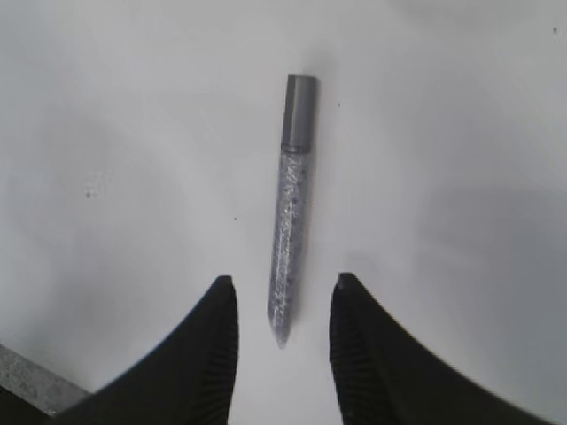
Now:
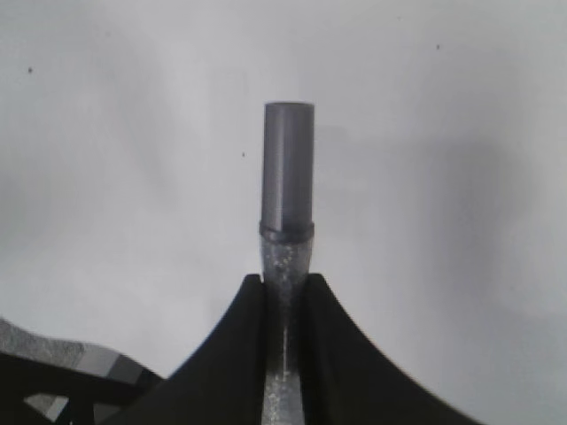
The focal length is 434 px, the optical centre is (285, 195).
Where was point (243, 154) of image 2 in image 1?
[242, 218]
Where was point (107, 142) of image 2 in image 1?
[149, 234]
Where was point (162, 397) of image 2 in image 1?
on the gripper
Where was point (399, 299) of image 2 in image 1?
[397, 310]
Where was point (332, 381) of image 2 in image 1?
on the gripper
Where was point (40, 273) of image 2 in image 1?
[124, 351]
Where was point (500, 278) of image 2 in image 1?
[471, 270]
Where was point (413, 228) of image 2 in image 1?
[385, 245]
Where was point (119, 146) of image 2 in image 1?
[157, 235]
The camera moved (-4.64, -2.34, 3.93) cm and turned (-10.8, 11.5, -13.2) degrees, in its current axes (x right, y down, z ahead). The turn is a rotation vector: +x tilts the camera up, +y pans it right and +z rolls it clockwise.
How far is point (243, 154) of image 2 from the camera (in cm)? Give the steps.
Match in image 1: (242, 218)
Lens distortion: small
Corrected for the turn = (242, 218) rotated by (10.8, -11.5, 13.2) degrees = (156, 114)
Parallax in x = 156 - 243 = -87 px
Pixels from centre = 156 - 285 = -129 px
Depth = (focal length * move right - pixels from centre * move ahead) / parallax = (434 * (-4.64) - (-129) * 3.93) / (-87) = (-2013.76 - (-506.97)) / (-87) = -1506.79 / (-87) = 17.3 cm
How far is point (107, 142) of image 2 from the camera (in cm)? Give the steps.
Match in image 1: (149, 234)
Lens distortion: small
Corrected for the turn = (149, 234) rotated by (10.8, -11.5, 13.2) degrees = (48, 106)
Parallax in x = 48 - 107 = -59 px
Pixels from centre = 48 - 285 = -237 px
Depth = (focal length * move right - pixels from centre * move ahead) / parallax = (434 * (-4.64) - (-237) * 3.93) / (-59) = (-2013.76 - (-931.41)) / (-59) = -1082.35 / (-59) = 18.3 cm
